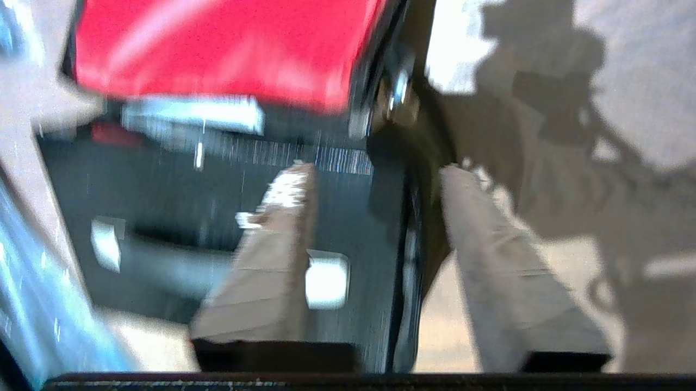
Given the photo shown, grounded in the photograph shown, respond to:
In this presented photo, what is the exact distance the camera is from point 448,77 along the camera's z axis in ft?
0.995

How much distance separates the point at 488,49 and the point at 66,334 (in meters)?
0.719

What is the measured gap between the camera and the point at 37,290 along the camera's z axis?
544 millimetres

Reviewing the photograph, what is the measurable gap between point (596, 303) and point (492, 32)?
0.283 metres

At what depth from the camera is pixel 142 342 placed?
1.859 ft

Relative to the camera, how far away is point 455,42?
0.955ft

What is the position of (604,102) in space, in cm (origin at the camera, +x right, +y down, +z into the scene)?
(20.7, -7.8, 28.1)

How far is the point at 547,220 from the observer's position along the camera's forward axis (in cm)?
32.9

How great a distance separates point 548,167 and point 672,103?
0.314ft

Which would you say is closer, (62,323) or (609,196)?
(609,196)

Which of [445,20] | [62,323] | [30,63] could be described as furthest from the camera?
[62,323]

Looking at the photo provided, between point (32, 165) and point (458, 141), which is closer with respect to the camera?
point (458, 141)

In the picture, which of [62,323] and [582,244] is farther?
[62,323]

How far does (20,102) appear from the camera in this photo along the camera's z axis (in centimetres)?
43.7

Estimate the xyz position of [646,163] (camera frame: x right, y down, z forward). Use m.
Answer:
(0.249, -0.029, 0.289)

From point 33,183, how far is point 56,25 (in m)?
0.229

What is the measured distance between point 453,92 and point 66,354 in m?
0.706

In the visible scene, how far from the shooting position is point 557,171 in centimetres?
31.1

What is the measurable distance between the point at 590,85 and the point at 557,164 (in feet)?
0.225

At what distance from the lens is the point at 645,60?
0.263 m

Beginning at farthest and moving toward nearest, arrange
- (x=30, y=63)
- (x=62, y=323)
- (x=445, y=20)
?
(x=62, y=323)
(x=30, y=63)
(x=445, y=20)

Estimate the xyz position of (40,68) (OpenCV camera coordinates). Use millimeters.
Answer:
(-361, -153, 408)

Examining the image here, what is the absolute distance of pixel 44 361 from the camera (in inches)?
22.87
